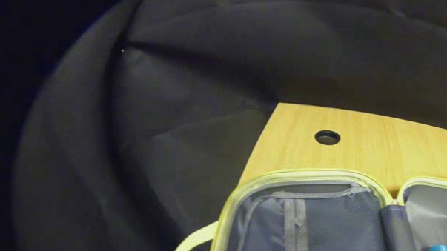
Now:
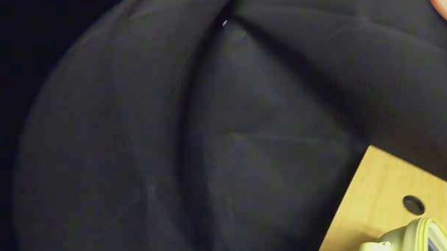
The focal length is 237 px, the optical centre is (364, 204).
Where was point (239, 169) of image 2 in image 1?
[175, 164]
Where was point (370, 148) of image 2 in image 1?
[279, 105]
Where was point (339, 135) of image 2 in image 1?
[249, 104]
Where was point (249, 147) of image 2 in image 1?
[175, 142]
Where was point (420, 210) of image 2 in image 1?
[336, 141]
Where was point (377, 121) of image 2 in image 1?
[273, 79]
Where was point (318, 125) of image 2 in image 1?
[223, 101]
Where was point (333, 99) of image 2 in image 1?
[226, 74]
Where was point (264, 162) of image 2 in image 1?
[192, 150]
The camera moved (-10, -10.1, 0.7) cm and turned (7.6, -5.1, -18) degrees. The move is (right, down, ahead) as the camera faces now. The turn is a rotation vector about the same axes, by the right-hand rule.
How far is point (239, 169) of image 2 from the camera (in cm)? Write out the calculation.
In image 1: (175, 164)
Lens distortion: too large to triangulate
Depth by eye ≈ 55.9 cm
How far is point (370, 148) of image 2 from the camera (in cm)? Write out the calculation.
In image 1: (279, 105)
Lens distortion: too large to triangulate
Depth by eye ≈ 58.0 cm
